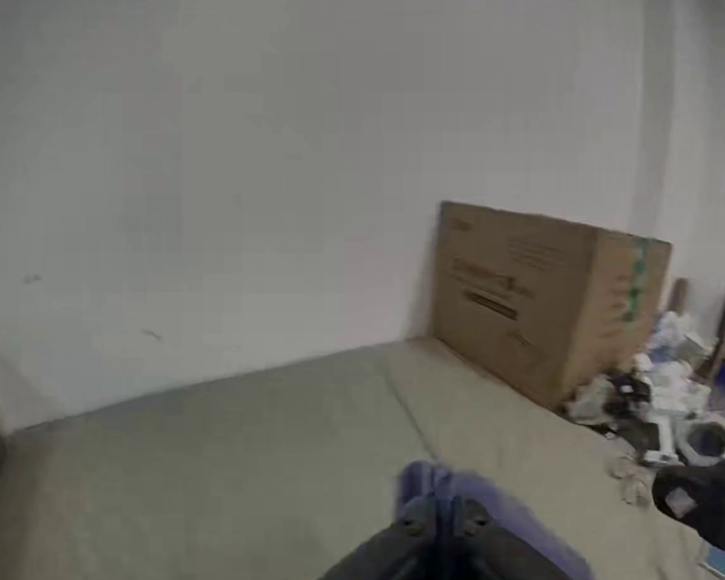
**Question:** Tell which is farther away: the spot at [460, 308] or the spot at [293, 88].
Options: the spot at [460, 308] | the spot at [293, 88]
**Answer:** the spot at [460, 308]

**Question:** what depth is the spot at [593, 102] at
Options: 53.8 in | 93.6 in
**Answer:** 53.8 in

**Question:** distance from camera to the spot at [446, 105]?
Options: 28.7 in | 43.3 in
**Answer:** 43.3 in

